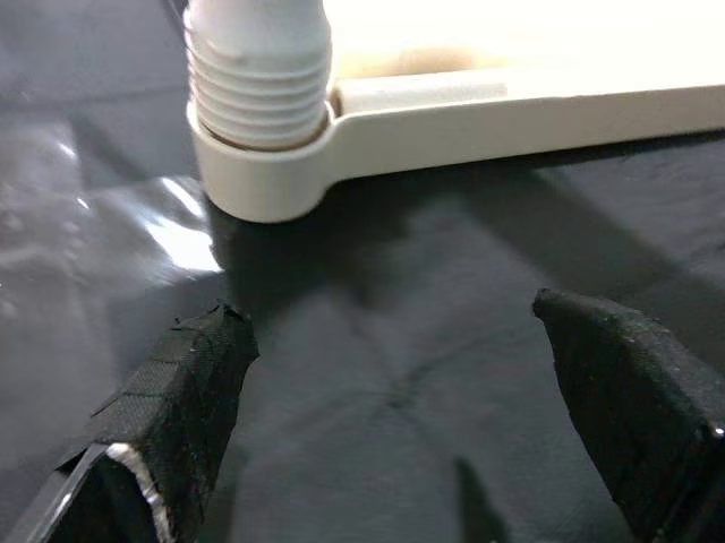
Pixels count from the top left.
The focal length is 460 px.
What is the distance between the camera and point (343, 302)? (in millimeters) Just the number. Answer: 183
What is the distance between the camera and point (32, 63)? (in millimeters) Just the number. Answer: 244
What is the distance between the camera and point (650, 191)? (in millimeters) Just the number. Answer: 256
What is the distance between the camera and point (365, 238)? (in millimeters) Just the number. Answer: 203
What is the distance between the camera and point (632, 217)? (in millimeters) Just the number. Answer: 242
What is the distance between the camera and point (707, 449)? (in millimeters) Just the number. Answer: 64
